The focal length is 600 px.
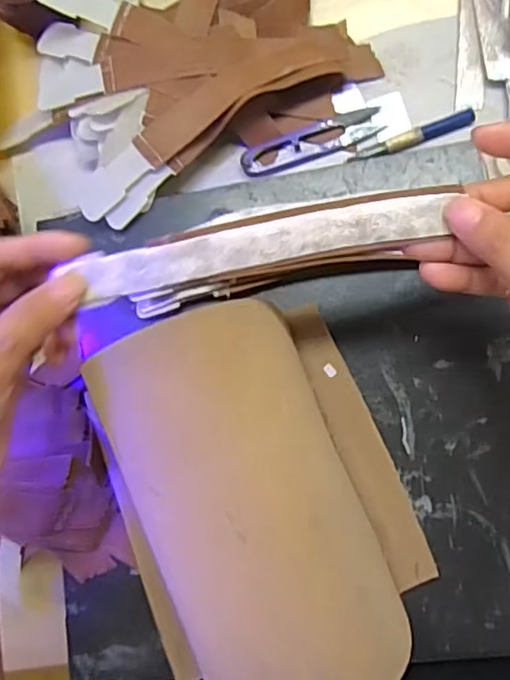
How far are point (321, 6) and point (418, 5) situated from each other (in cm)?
6.8

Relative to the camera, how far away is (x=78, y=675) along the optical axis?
1.279ft

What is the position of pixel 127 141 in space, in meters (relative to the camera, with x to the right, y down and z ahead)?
(-0.084, -0.131, 0.386)

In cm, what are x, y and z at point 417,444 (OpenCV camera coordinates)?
(9.8, 6.2, 36.6)

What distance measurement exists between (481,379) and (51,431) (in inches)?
10.61

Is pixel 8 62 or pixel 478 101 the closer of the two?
pixel 478 101

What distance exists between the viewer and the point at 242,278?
36.7 cm

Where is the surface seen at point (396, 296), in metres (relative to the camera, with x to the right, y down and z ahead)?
(0.088, -0.028, 0.372)

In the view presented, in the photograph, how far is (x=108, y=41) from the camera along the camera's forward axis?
39.8 centimetres

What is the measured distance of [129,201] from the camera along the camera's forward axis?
15.50 inches

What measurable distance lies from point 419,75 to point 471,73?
1.33 inches

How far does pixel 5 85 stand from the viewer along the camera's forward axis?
1.486 feet

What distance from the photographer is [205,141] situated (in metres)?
0.39

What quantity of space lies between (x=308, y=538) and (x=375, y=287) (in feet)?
0.57

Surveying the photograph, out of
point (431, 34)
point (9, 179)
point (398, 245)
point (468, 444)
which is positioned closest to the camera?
point (398, 245)

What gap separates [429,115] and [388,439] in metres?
0.22

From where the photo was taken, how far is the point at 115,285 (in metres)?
0.28

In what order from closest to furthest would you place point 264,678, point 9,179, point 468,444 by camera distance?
point 264,678, point 468,444, point 9,179

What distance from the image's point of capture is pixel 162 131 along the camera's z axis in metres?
0.38

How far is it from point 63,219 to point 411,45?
10.69 inches

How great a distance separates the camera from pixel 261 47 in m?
0.40

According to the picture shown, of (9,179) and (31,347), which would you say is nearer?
(31,347)

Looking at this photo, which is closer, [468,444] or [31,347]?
[31,347]
